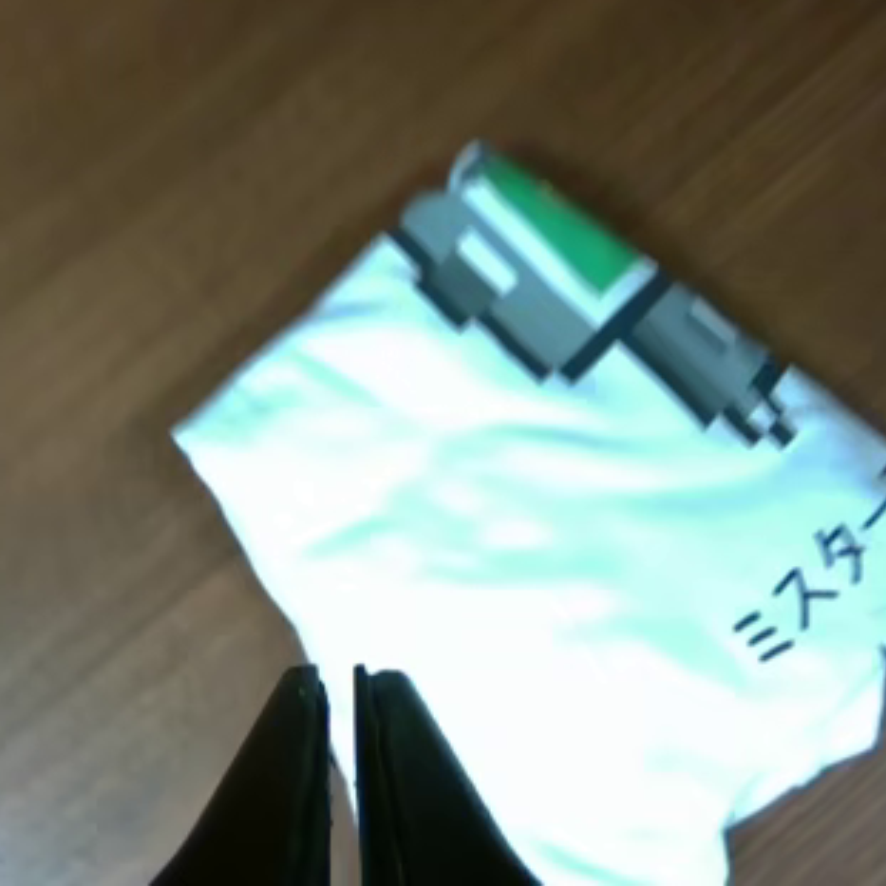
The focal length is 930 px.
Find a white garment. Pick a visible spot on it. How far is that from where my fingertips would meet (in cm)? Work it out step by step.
Where the fingertips would meet: pixel (360, 709), depth ~ 9.5 cm
White garment: pixel (531, 542), depth ~ 24.4 cm
Ahead = object depth - fingertip depth = 24.4 - 9.5 = 14.9 cm
Right of the fingertips ~ 4.5 cm
Down from the fingertips ~ 1.1 cm
Distance = sqrt(ahead**2 + right**2 + down**2) = sqrt(14.9**2 + 4.5**2 + 1.1**2) = 15.6 cm
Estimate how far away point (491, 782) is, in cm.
23.7
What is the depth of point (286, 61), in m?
0.329
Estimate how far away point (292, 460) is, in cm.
25.5
